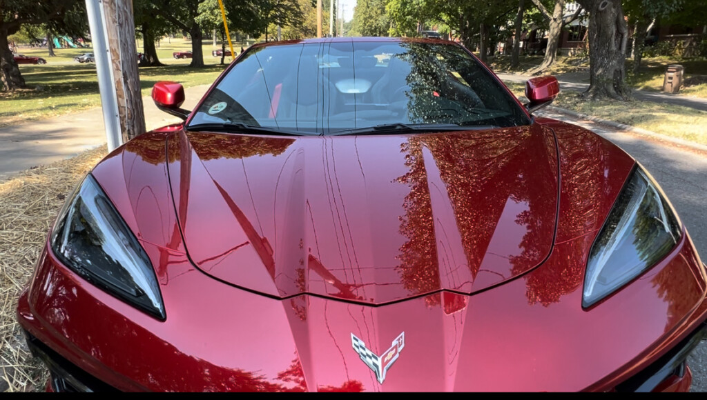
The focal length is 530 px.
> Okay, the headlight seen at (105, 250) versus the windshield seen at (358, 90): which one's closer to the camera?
The headlight
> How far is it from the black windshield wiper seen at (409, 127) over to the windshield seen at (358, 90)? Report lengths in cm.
About 39.8 centimeters
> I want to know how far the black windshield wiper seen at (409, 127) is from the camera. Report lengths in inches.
About 81.8 inches
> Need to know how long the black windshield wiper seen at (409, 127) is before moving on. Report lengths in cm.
About 64.3 centimeters
